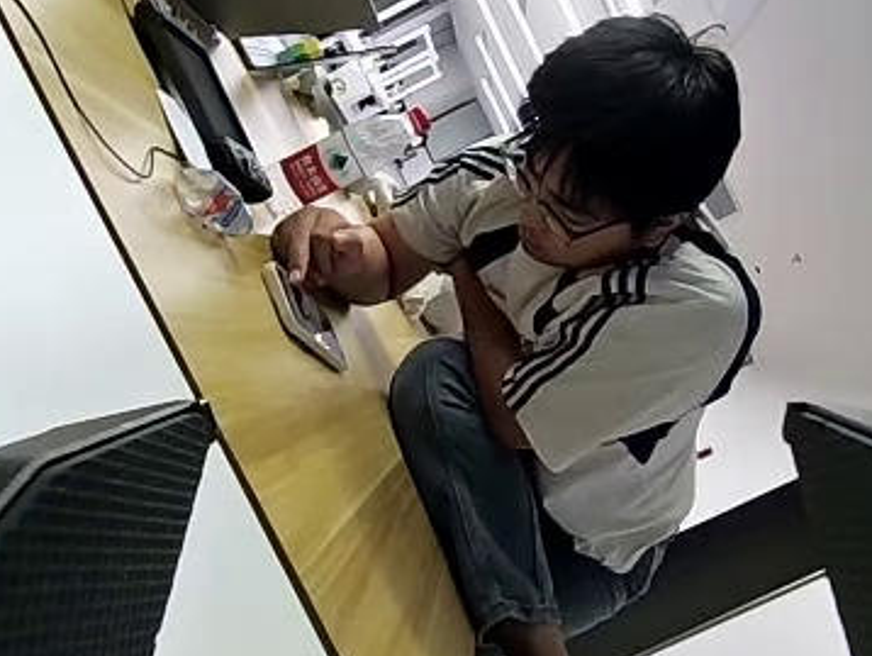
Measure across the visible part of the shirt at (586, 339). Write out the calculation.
True size ≈ 30.1 cm
Edge pixels: (502, 384), (735, 261)
Size in the image = √((735 - 502)² + (384 - 261)²) = 263 px
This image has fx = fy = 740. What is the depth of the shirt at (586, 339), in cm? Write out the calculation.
Distance from the camera = focal length × true size / size in the image = 740 × 30.1 / 263 = 84.7 cm
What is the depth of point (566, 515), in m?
1.02
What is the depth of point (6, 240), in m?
0.35
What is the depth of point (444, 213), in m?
0.99
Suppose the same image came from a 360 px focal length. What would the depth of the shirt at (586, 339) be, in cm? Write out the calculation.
Distance from the camera = focal length × true size / size in the image = 360 × 30.1 / 263 = 41.2 cm
